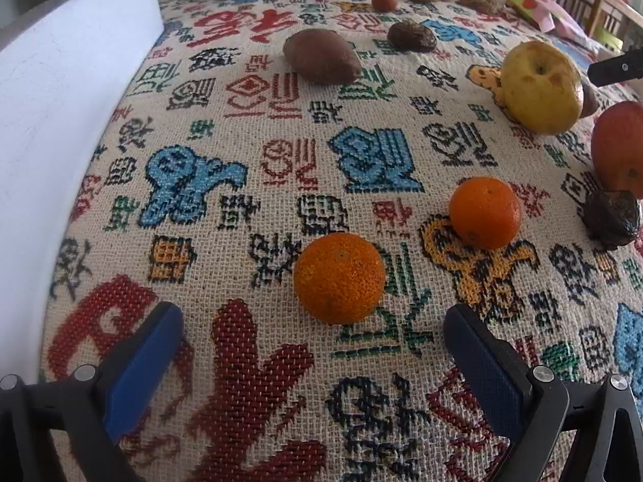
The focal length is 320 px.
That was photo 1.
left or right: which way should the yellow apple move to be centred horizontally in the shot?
left
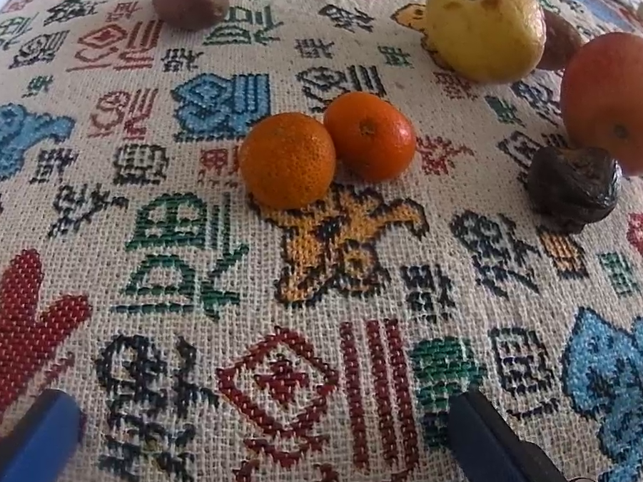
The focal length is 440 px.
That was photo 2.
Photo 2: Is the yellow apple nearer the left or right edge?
right
